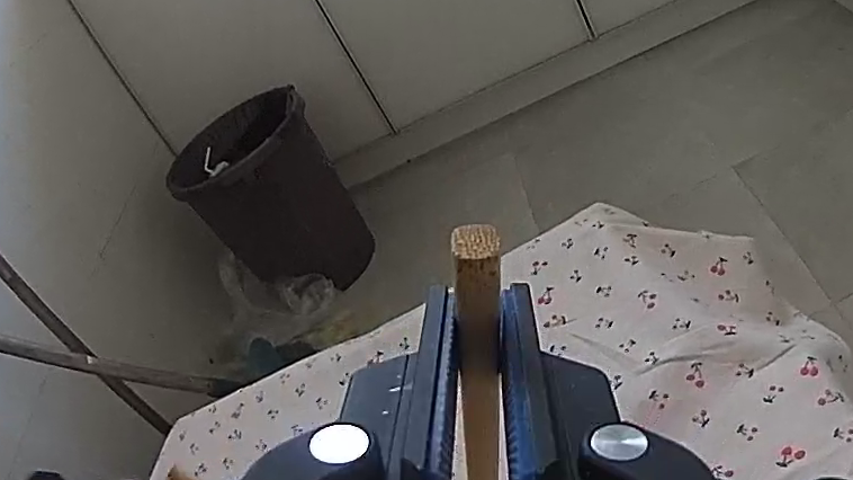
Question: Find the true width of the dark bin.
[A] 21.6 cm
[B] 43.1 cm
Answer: A

